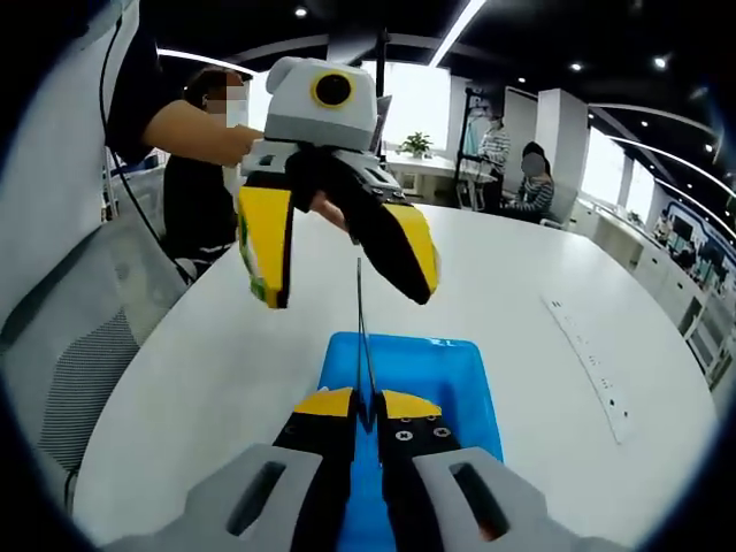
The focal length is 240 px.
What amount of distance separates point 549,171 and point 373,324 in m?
2.148

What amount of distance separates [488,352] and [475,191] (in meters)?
2.196

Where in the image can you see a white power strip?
(587, 351)

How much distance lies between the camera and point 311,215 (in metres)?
0.590

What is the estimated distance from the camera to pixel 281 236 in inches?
3.20

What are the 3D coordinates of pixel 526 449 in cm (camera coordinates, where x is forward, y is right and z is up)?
(14.2, 13.8, -14.8)

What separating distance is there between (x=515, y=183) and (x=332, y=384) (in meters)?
4.357

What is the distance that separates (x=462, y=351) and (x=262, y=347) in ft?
0.650

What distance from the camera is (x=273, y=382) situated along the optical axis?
20.2cm

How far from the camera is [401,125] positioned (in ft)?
11.390

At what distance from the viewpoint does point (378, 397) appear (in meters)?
0.103

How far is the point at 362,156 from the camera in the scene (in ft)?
0.513

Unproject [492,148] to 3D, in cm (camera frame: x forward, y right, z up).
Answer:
(159.7, 101.3, 108.8)

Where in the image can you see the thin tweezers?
(360,308)

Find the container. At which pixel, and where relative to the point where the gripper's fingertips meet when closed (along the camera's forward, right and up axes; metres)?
(426,368), offset (0.077, 0.046, -0.016)

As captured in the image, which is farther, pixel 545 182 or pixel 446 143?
pixel 446 143

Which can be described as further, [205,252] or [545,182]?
[545,182]

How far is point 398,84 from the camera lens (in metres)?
3.071

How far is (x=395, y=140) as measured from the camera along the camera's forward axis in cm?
362.4

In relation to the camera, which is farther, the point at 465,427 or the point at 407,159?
the point at 407,159
